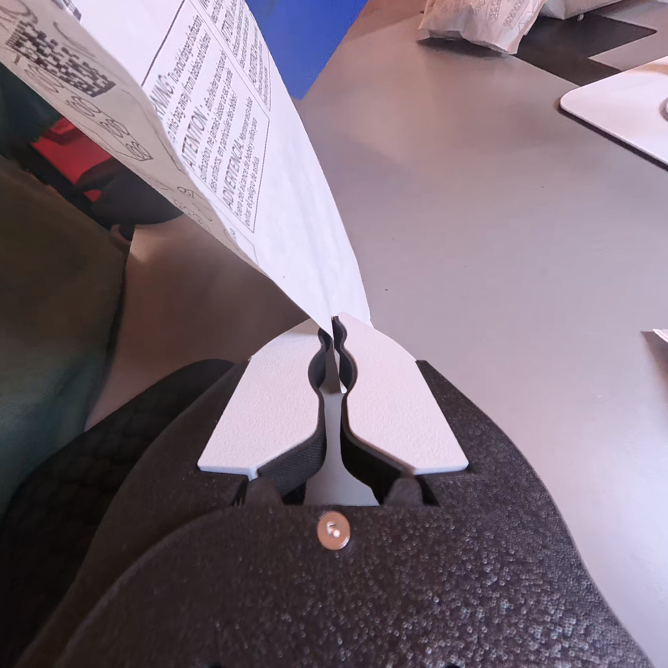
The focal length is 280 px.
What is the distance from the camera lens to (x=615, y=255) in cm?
20.0

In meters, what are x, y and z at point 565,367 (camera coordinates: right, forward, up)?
(0.140, 0.170, -0.020)

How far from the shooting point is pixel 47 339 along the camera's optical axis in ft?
0.71

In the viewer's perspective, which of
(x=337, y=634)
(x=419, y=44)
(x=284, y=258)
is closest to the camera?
(x=337, y=634)

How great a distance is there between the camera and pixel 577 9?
38.5 cm

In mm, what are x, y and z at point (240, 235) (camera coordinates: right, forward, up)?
(-26, 77, 27)

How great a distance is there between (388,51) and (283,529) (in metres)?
0.70

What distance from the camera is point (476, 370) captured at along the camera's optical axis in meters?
0.18

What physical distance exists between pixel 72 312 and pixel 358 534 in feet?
0.99

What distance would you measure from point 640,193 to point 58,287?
0.49 meters

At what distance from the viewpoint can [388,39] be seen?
0.52 m

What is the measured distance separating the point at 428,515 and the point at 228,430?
49 millimetres

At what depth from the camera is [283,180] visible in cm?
10.5

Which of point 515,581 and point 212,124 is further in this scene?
point 212,124

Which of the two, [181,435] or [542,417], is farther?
[542,417]

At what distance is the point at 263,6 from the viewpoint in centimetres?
24.9

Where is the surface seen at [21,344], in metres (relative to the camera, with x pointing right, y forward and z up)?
(-0.227, 0.203, -0.007)

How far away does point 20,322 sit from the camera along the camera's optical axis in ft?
0.69

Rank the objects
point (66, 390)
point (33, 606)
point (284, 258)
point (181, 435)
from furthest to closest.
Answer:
point (66, 390)
point (33, 606)
point (284, 258)
point (181, 435)

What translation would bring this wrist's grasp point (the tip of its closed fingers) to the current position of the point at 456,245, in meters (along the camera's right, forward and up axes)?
(0.104, 0.092, 0.066)

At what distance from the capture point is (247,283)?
268 mm

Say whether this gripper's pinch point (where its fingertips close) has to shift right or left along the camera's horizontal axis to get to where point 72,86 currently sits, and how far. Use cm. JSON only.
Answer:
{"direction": "left", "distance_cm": 5.1}

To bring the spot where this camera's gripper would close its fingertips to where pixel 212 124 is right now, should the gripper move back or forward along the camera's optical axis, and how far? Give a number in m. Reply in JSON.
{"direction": "back", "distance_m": 0.070}

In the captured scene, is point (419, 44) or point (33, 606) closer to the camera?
point (33, 606)

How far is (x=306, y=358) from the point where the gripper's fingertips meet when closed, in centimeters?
5.1

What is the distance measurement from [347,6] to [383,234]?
27.0cm

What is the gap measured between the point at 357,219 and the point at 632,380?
9.34 inches
